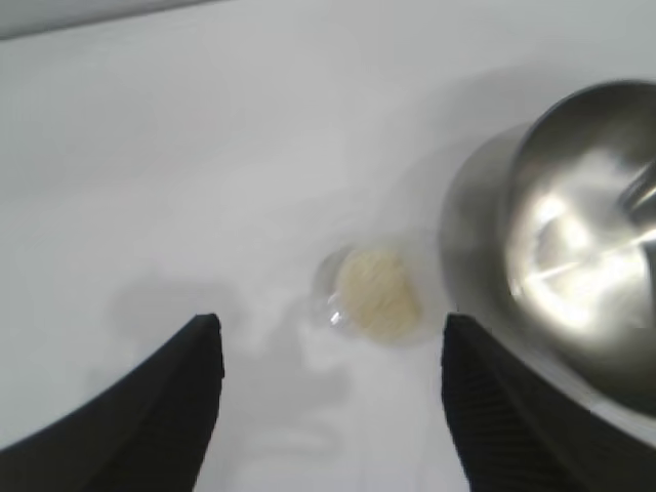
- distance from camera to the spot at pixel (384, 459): 14.4 inches
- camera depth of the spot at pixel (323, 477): 14.1 inches
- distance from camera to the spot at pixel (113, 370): 14.0 inches
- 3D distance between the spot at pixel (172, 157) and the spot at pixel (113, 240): 2.9 inches
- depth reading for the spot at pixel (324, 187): 15.7 inches
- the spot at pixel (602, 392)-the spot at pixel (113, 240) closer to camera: the spot at pixel (602, 392)
